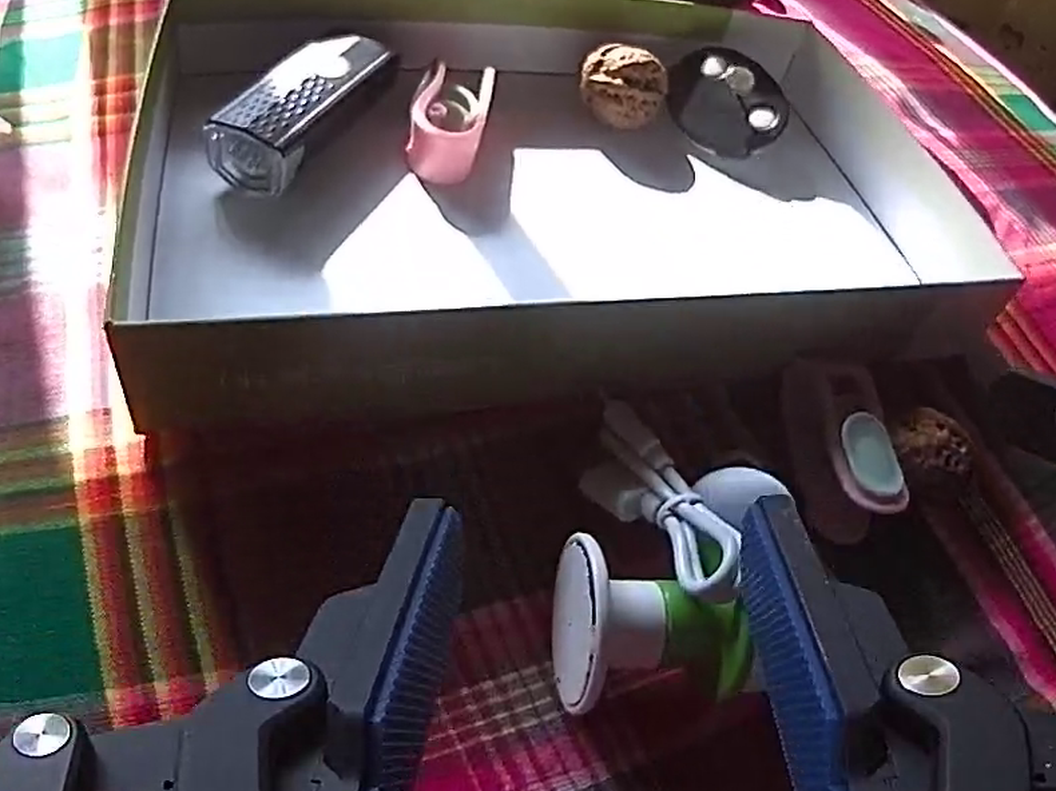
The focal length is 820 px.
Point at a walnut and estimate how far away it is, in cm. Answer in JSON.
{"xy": [623, 86], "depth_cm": 26.0}
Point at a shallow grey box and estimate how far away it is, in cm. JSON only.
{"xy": [547, 324], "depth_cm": 16.8}
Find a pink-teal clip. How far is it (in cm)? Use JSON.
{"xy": [868, 457], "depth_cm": 18.1}
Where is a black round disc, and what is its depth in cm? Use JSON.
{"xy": [734, 103], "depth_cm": 27.6}
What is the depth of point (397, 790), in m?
0.072
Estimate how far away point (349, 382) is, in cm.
16.3
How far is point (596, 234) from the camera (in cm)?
23.8
